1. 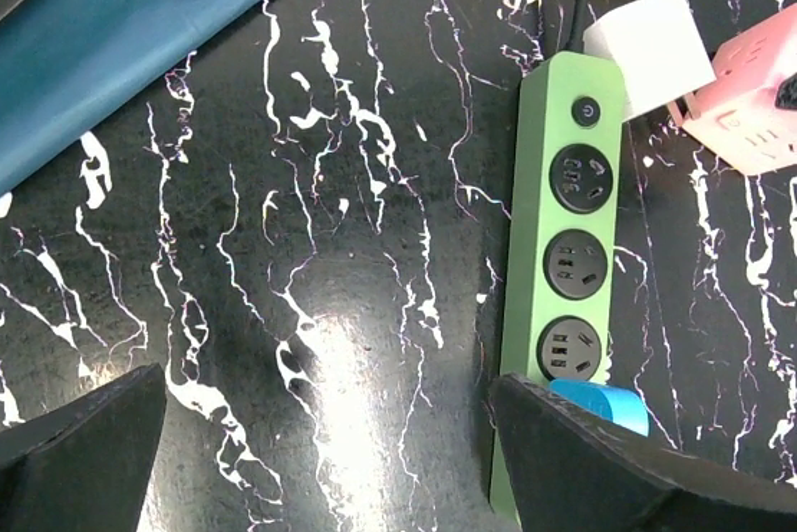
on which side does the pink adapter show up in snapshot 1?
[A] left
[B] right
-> [B] right
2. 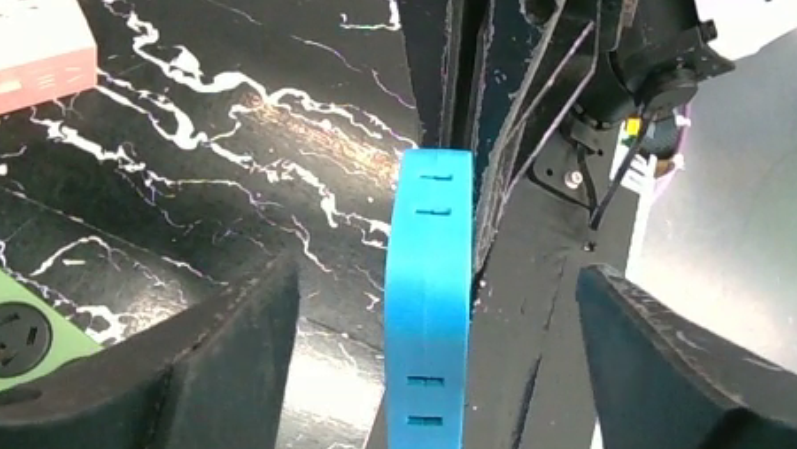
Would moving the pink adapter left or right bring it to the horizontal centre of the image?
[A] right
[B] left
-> [A] right
